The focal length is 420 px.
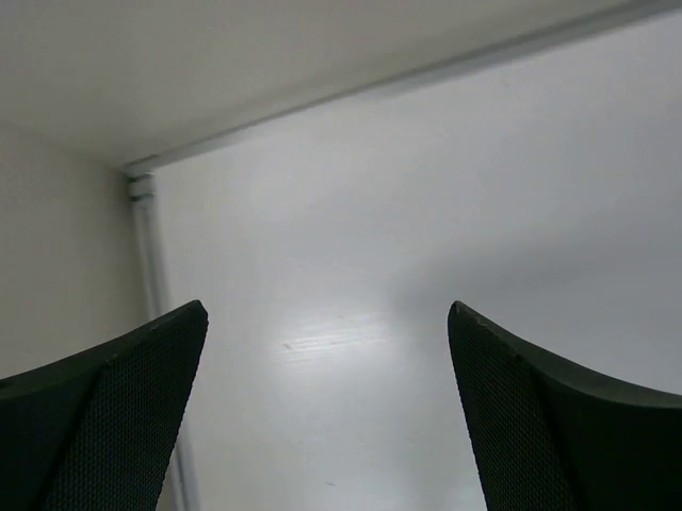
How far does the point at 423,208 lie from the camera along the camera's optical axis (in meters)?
0.514

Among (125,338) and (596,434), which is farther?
(125,338)

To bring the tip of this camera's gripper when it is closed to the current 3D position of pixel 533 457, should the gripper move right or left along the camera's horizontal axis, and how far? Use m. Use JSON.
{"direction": "right", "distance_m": 0.043}

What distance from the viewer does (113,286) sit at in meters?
0.569

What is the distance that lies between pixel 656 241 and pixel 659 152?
0.330 feet

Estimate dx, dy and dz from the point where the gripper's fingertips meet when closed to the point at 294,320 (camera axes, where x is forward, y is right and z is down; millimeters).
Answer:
(383, -53, 61)

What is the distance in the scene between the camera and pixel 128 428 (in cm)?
9.4

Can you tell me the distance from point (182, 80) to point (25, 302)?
292 mm

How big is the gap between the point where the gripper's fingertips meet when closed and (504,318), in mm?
386

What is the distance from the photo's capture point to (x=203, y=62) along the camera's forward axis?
1.421 feet

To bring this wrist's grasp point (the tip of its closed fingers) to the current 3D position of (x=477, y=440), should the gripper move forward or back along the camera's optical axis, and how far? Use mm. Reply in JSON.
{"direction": "back", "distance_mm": 37}

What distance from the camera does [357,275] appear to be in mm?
522

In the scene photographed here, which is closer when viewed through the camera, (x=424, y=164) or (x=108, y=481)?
(x=108, y=481)

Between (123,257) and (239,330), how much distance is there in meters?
0.211

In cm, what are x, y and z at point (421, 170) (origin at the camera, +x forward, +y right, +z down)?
(52.0, 10.0, -11.0)

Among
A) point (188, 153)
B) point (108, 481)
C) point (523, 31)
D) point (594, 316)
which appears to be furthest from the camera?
point (188, 153)

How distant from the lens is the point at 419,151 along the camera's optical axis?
0.523 m

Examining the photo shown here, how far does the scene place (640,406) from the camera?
5.4cm

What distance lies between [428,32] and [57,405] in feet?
1.658

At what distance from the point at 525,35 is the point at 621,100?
137 mm

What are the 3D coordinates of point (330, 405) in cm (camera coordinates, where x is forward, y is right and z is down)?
(51.1, -1.2, 17.8)

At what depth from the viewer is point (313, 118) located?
56.0 centimetres

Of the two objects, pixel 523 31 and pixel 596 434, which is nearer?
pixel 596 434

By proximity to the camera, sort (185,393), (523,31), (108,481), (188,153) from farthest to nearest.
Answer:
(188,153)
(523,31)
(185,393)
(108,481)

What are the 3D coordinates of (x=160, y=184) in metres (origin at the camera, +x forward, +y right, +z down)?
(0.600, -0.260, -0.108)

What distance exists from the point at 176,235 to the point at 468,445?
0.461m

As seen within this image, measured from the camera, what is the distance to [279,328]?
535 mm
